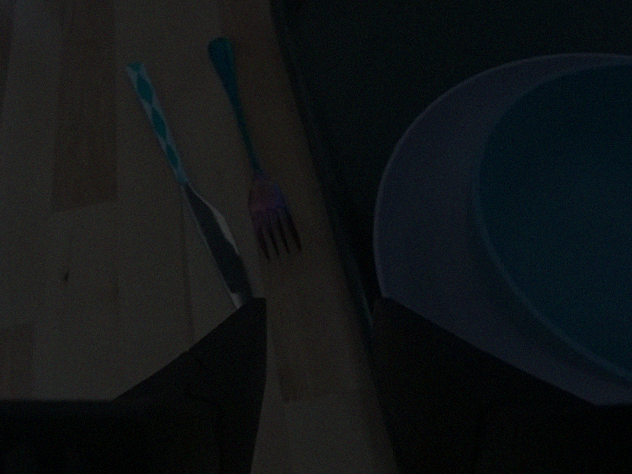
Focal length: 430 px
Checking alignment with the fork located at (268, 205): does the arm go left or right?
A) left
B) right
A) left
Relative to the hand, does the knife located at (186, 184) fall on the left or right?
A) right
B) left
B) left
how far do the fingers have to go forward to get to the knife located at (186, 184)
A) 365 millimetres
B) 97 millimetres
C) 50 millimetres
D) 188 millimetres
D) 188 millimetres
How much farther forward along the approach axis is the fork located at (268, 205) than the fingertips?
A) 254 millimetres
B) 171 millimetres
B) 171 millimetres
